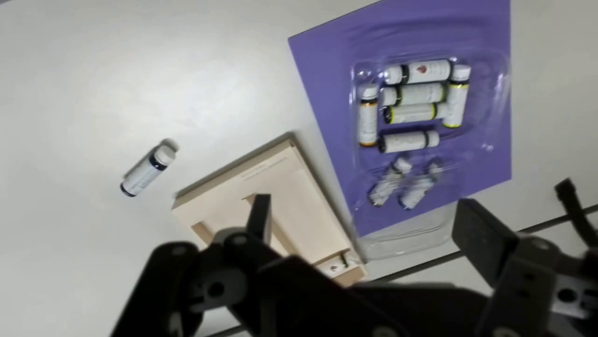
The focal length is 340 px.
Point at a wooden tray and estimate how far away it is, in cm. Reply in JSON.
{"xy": [305, 201], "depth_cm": 51.2}
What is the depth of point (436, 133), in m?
0.468
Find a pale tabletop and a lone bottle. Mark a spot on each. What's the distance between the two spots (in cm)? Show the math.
Pale tabletop: at (80, 261), depth ≈ 50.6 cm
Lone bottle: at (143, 175), depth ≈ 42.9 cm
Offset across the image ≈ 18.2 cm
Depth offset = 50.6 - 42.9 = 7.7 cm
Total distance = √(offset across the image² + depth offset²) = √(18.2² + 7.7²) = 19.8 cm
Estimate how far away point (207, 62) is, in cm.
39.0
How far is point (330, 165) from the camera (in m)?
0.491
